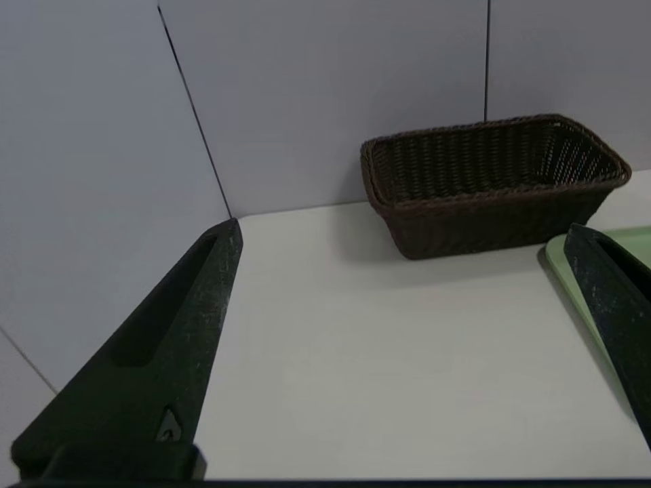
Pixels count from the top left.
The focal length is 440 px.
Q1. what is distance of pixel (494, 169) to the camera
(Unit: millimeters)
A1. 618 millimeters

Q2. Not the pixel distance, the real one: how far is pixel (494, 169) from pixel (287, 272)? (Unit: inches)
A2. 13.1 inches

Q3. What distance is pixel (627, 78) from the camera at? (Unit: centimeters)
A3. 55.1 centimeters

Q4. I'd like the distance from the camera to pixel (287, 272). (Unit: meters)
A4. 0.575 meters

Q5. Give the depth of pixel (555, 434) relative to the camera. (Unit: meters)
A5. 0.330 meters

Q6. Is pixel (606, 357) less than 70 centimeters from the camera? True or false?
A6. True

